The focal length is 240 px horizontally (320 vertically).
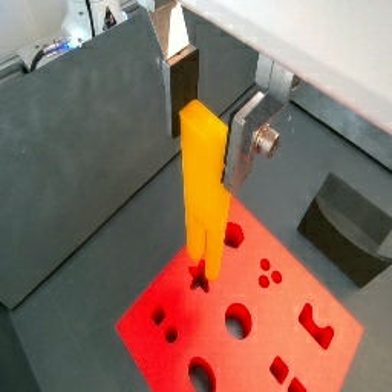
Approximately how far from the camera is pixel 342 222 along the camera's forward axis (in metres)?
0.411

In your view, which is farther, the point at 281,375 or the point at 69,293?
the point at 69,293

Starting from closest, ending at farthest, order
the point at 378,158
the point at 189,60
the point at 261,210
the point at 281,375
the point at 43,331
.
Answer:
1. the point at 189,60
2. the point at 281,375
3. the point at 43,331
4. the point at 261,210
5. the point at 378,158

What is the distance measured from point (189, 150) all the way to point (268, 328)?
0.767 feet

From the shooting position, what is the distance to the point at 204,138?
0.463 feet

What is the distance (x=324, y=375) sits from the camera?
285mm

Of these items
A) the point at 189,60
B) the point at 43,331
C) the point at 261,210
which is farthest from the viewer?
the point at 261,210

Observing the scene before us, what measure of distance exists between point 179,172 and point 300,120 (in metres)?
0.311

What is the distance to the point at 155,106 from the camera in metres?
0.464

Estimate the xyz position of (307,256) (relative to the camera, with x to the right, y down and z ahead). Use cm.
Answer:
(19.8, 7.6, 40.9)

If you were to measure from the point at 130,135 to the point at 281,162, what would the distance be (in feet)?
1.010

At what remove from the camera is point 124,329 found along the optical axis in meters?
0.305

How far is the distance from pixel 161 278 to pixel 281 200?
261mm

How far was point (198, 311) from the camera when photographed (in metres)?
0.317

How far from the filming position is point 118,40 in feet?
1.352

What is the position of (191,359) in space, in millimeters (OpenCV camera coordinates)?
(1, 150, 295)

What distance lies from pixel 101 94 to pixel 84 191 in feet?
0.417

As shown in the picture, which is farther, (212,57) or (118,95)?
(212,57)

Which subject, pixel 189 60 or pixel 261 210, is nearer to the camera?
pixel 189 60

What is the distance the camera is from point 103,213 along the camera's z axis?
0.421 metres

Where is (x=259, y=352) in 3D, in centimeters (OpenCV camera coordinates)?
(8.5, 14.5, 29.6)

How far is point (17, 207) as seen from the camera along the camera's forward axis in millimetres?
346

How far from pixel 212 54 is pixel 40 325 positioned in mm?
496
